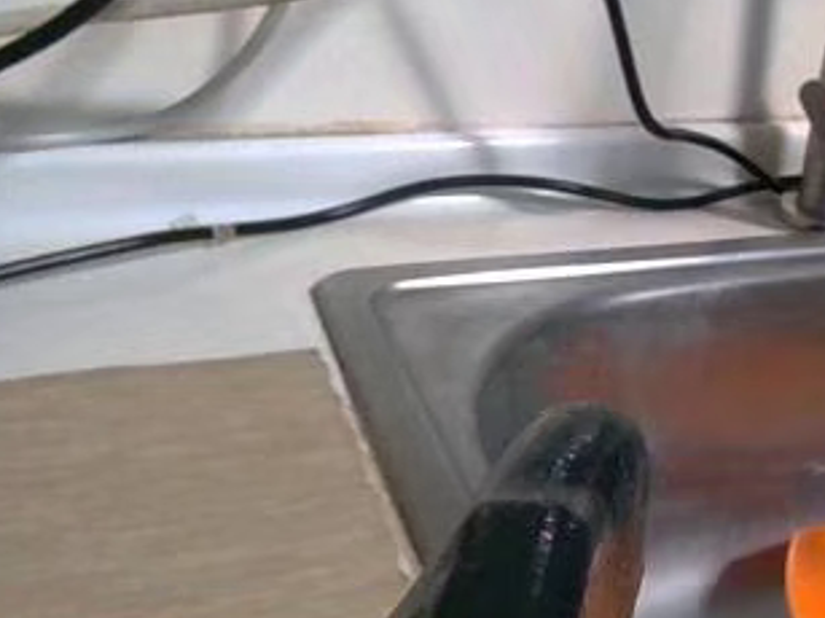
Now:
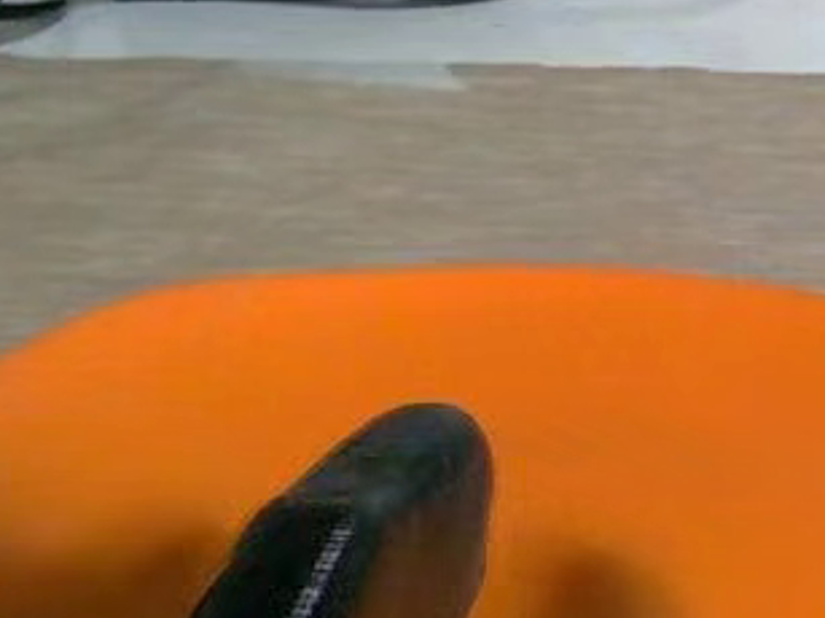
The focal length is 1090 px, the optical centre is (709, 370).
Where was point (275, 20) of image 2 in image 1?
out of view
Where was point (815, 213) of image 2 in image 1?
[209, 517]
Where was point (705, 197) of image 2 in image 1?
[91, 518]
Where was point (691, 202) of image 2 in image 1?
[75, 527]
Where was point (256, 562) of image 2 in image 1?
on the gripper
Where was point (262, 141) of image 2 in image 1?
out of view
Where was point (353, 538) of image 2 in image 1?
on the gripper
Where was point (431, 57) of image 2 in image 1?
out of view
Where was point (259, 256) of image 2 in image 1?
out of view
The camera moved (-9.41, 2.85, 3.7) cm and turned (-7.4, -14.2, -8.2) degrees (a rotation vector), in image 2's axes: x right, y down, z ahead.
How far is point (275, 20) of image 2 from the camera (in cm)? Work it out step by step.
Match in image 1: out of view, so can't triangulate
Estimated depth ~ 37.1 cm
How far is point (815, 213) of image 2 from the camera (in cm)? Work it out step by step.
Match in image 1: (209, 517)
Lens distortion: small
With the camera's turn undone = (209, 517) rotated by (7.4, 14.2, 8.2) degrees = (505, 321)
Parallax in x = 505 - 815 = -310 px
Pixels from centre = 505 - 709 = -204 px
Depth = (focal length * move right - pixels from centre * move ahead) / parallax = (1090 * (-9.41) - (-204) * 3.7) / (-310) = (-10256.9 - (-754.8)) / (-310) = -9502.1 / (-310) = 30.7 cm
